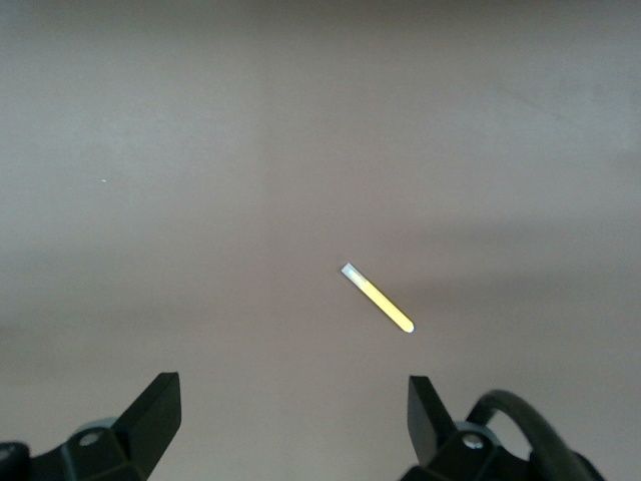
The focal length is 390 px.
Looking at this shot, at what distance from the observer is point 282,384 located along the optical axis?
0.57 meters

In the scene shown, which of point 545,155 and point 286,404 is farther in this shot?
point 286,404

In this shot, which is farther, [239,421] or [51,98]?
[239,421]

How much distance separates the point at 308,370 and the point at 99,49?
510mm

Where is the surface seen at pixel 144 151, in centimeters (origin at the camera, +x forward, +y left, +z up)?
(50.8, 23.5, 11.9)

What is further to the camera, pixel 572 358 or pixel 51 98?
pixel 572 358

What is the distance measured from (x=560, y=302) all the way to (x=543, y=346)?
0.226 feet

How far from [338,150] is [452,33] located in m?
0.20

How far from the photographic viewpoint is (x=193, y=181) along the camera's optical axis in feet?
1.69

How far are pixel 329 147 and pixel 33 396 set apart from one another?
569mm

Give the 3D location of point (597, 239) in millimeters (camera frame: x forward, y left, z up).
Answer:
(529, -378, 3)

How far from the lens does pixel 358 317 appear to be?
0.55 metres

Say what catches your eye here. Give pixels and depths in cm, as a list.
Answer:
- yellow pen [383,302]: 53.7 cm

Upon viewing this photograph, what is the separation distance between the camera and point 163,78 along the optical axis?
19.35 inches

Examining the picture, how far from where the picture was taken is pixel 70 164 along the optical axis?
511 mm

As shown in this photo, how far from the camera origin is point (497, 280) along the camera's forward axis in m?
0.54

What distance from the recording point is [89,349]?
560mm

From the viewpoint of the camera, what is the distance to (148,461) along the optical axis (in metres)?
0.12
